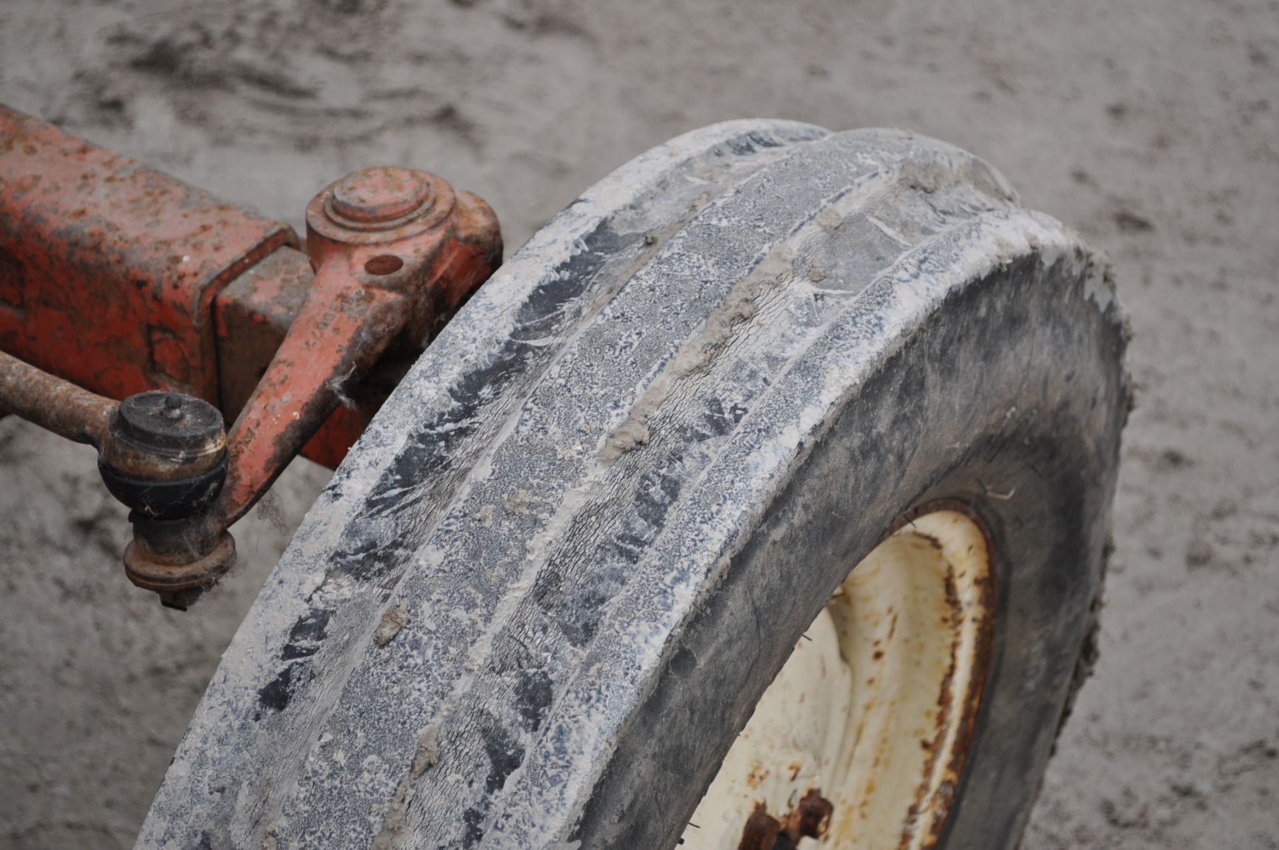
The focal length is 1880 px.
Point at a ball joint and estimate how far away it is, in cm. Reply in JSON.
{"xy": [170, 491], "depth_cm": 76.8}
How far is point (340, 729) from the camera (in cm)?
72.3
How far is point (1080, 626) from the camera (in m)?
1.076
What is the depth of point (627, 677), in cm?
70.9
